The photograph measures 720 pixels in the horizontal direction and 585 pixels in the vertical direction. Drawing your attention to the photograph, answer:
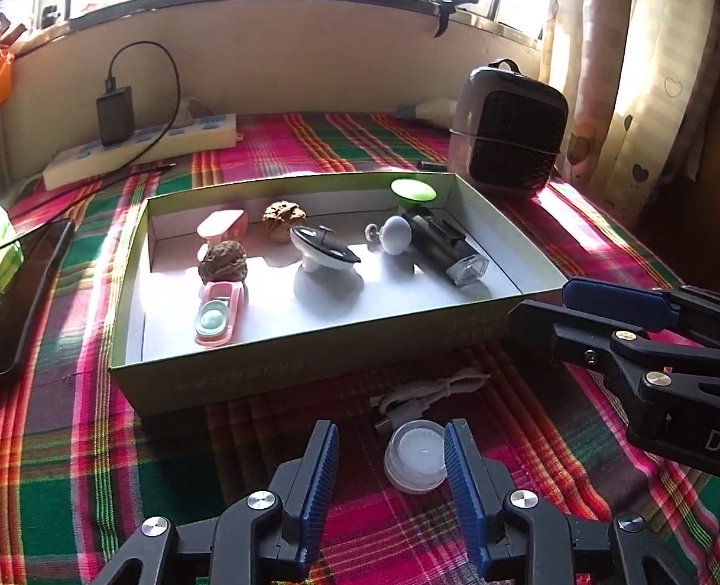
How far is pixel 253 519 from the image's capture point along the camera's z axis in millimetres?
66

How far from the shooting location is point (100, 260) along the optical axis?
0.706ft

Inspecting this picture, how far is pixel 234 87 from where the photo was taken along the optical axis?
45.6 cm

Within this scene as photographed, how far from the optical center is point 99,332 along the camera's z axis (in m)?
0.17

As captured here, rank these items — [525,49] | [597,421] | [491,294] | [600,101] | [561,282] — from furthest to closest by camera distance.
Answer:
[525,49] → [600,101] → [491,294] → [561,282] → [597,421]

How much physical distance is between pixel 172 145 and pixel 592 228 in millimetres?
486

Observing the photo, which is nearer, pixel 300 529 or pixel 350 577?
pixel 300 529

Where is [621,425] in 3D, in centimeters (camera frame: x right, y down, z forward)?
(15.1, 7.3, 16.1)

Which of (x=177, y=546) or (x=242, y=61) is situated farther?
(x=242, y=61)

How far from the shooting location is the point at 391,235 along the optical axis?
232mm

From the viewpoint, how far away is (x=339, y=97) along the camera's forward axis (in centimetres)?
52.6

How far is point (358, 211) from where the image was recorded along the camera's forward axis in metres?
0.28

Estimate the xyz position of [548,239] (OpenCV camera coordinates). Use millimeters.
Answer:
(174, -54, 307)

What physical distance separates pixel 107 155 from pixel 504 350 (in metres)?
0.44

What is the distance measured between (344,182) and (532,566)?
10.06 inches

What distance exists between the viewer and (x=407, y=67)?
520mm

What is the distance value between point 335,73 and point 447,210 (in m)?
0.35

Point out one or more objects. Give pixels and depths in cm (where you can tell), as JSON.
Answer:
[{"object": "grey ball", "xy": [395, 234], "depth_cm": 23.3}, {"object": "black charger", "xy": [115, 112], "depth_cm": 31.4}, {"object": "white power strip", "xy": [184, 139], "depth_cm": 35.5}, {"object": "white-and-black round gadget", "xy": [323, 257], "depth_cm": 20.3}, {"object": "black bike light", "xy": [446, 248], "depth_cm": 22.6}, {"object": "dark phone", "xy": [6, 314]}]
